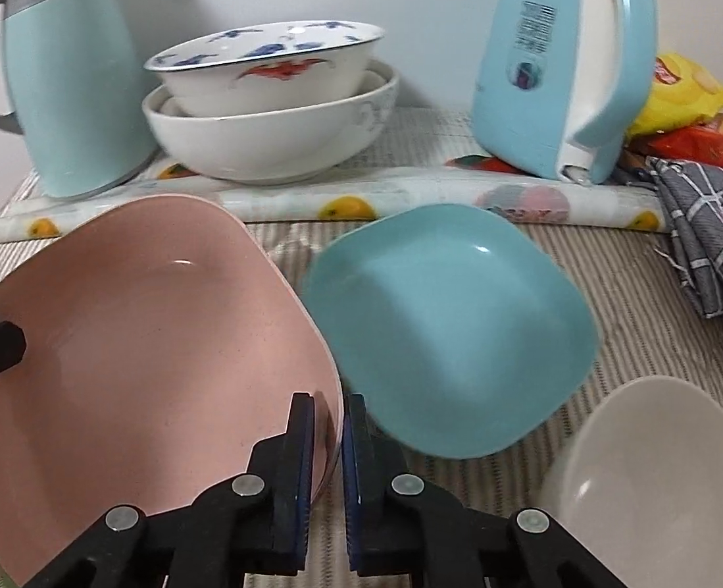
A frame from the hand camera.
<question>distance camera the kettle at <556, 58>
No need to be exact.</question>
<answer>Approx. 238 mm</answer>
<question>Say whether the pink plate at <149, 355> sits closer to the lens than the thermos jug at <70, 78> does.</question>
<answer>Yes</answer>
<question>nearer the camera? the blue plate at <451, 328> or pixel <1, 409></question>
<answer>Pixel <1, 409></answer>
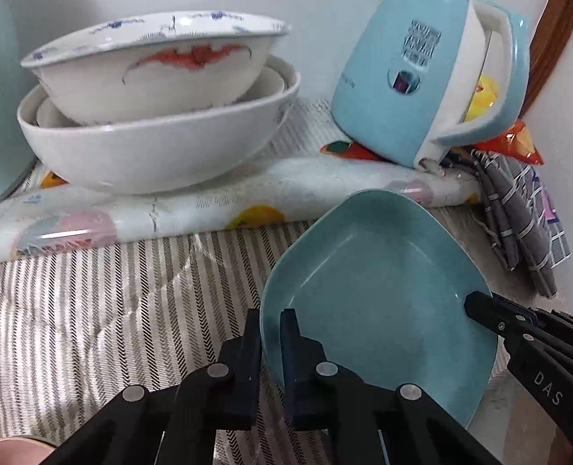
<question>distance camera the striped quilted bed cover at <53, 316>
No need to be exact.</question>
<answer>Approx. 109 mm</answer>
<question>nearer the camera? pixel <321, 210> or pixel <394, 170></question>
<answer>Pixel <321, 210></answer>
